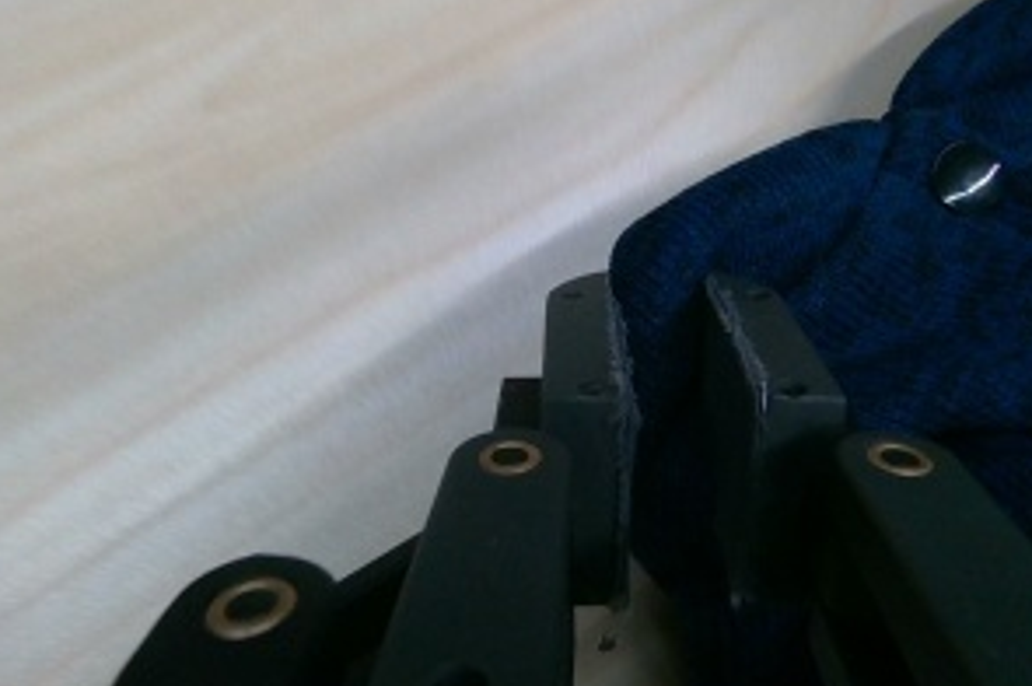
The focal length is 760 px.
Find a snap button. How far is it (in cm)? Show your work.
Position in the image: (963, 169)
Edge pixels: (932, 176), (998, 176)
Span in the image = 998 − 932 = 66 px
True span ≈ 1.1 cm
Distance = focal length × true span / span in the image = 760 × 1.1 / 66 = 12.7 cm
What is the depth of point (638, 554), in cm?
9.7
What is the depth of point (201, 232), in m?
0.136
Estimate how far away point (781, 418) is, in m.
0.074
